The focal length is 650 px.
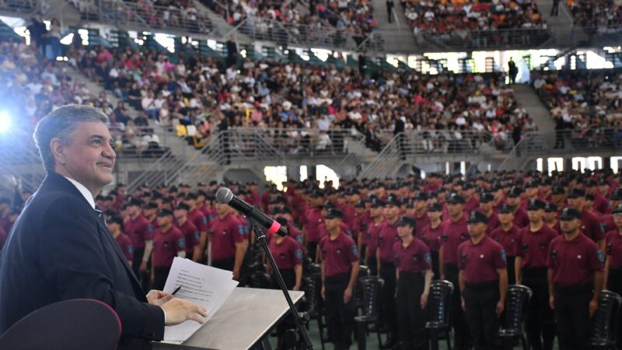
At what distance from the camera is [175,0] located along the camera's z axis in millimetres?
24719

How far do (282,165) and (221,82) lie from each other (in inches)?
175

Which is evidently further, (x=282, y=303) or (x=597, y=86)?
(x=597, y=86)

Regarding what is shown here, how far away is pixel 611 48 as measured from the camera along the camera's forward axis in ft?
111

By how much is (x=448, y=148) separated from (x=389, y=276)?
16429mm

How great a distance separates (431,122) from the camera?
87.6 feet

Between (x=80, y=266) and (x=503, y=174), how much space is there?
55.6 ft

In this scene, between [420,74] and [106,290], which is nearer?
[106,290]

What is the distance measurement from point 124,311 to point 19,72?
16.0 metres

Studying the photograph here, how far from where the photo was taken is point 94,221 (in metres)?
2.10

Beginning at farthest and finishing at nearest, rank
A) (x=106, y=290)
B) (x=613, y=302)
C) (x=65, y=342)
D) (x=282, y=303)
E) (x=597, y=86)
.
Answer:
1. (x=597, y=86)
2. (x=613, y=302)
3. (x=282, y=303)
4. (x=106, y=290)
5. (x=65, y=342)

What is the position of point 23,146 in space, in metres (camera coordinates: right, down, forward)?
(-6.38, -0.63, 14.44)

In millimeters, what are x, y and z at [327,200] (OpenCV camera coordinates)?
(353, 534, 13750)

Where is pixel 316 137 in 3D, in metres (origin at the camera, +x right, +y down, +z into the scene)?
(0.19, -1.23, 21.30)

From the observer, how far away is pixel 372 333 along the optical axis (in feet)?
30.3

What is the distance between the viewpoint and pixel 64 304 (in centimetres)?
148

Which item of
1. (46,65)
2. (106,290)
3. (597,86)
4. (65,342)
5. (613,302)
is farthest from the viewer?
(597,86)

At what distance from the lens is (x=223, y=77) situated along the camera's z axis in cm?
2300

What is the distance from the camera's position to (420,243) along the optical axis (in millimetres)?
7629

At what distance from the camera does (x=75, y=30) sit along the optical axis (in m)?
20.5

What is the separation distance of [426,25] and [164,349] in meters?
34.4

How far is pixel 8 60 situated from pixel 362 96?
14.5m

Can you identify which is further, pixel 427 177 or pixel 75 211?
pixel 427 177
